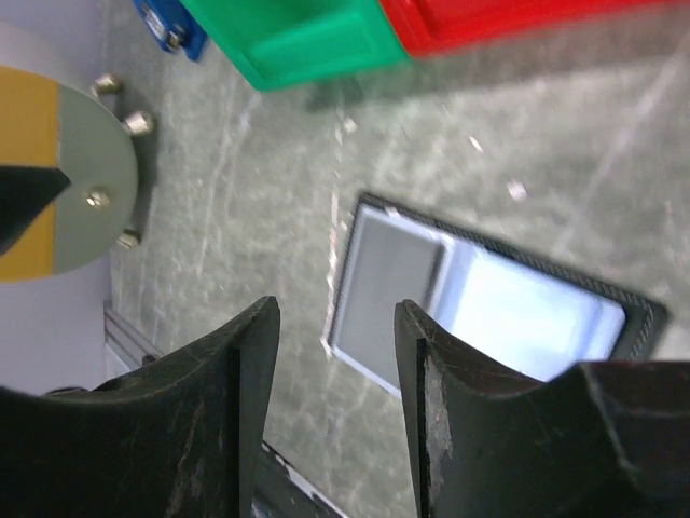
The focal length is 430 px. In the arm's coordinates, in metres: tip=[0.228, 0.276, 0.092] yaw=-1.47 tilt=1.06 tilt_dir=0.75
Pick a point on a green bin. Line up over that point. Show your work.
Green bin: at (281, 42)
Spot straight below the gripper: (471, 278)
Gap right in the picture: about -0.087 m
Gap up in the picture: about 0.119 m
Picture right, in the arm's axes = (cos(yaw), sin(yaw)) = (cos(-1.47), sin(-1.47)) = (0.101, -0.995)
Picture up, in the arm's axes = (-sin(yaw), cos(yaw)) = (0.995, 0.101)
Move = gap right * picture right + gap up * picture up = -0.087 * (0.101, -0.995) + 0.119 * (0.995, 0.101) = (0.110, 0.099) m
Target = tip + move = (0.228, 0.276) + (0.110, 0.099) = (0.338, 0.375) m
Length of the move = sqrt(0.110^2 + 0.099^2) = 0.148 m
Already lined up (within 0.02 m)? 0.148 >= 0.02, so no
